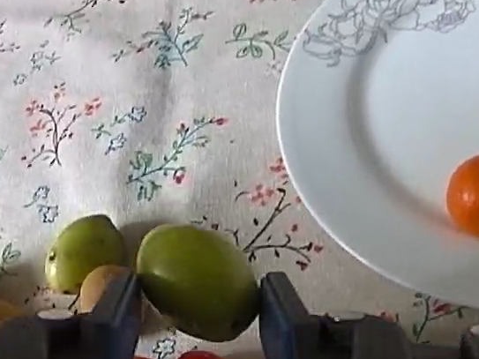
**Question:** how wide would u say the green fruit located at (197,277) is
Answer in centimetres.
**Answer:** ~3.1cm

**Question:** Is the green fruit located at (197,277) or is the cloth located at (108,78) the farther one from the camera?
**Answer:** the cloth

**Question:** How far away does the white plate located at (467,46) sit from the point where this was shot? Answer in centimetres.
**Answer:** ~28.2cm

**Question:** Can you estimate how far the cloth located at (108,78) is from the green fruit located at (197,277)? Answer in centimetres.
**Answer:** ~22.9cm

